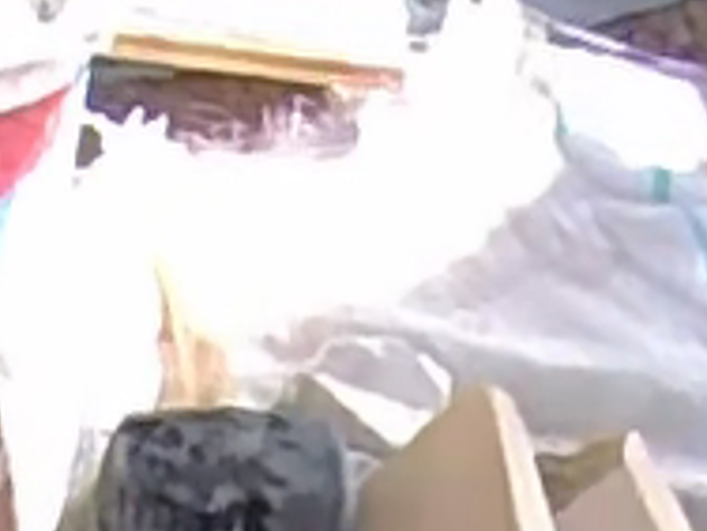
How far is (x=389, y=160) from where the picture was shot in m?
1.18

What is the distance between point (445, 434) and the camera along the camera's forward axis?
0.86 meters

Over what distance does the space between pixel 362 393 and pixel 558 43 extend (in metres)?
0.41

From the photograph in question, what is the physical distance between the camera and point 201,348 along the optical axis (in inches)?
38.29

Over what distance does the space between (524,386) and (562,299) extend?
0.283ft

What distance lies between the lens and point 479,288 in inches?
42.42

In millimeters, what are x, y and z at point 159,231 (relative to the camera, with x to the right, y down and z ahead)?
(-99, -17, 1084)

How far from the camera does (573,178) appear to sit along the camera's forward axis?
1.18 meters

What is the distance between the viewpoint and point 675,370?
1030 millimetres

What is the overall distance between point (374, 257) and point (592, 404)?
0.706 feet

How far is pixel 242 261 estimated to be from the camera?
1.12 m

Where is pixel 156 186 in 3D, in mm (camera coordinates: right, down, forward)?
(-101, -40, 1084)

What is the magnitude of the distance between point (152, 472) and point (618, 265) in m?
0.35

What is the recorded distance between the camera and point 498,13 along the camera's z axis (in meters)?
1.27

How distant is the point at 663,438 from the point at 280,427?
20.7 centimetres

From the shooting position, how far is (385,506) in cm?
87.9

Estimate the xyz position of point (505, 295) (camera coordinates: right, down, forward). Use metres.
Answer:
(0.075, 0.015, 1.070)
